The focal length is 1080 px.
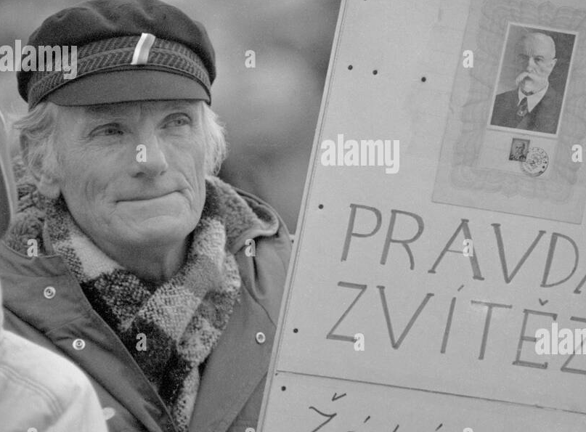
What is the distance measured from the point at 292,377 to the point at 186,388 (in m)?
0.28

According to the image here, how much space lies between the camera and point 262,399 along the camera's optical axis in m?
2.81

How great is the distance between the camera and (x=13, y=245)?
280 centimetres

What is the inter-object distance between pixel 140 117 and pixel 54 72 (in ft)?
0.81

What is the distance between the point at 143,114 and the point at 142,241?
33 centimetres

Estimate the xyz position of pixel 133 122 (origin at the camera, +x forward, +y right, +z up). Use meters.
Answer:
(2.77, -0.40, 0.24)

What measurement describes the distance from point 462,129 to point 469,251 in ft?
1.03

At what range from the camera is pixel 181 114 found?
281cm

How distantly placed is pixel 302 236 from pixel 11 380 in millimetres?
810

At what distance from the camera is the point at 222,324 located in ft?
9.36

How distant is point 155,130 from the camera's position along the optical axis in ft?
9.14

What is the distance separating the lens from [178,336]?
9.19 ft

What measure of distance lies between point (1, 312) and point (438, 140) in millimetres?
1193

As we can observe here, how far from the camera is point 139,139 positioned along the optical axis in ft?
9.09

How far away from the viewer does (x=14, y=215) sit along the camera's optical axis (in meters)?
2.80

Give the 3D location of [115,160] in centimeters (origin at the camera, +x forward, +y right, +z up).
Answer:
(276, -45, 14)

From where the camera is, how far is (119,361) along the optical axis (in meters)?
2.77

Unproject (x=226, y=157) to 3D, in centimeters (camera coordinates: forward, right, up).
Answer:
(286, -18, 16)
